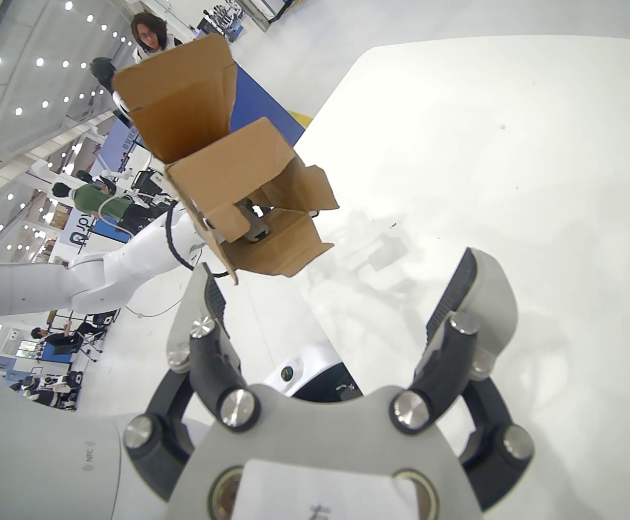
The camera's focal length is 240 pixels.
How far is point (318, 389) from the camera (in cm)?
73.2
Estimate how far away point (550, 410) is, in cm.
20.4
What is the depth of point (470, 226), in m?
0.313
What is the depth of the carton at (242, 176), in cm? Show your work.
Actual span ≈ 15.8 cm
Edges: (156, 56), (306, 264)
Apparent span = √((306 − 156)² + (264 − 56)²) = 256 px
Depth = focal length × actual span ÷ apparent span = 240 × 15.8 ÷ 256 = 14.8 cm
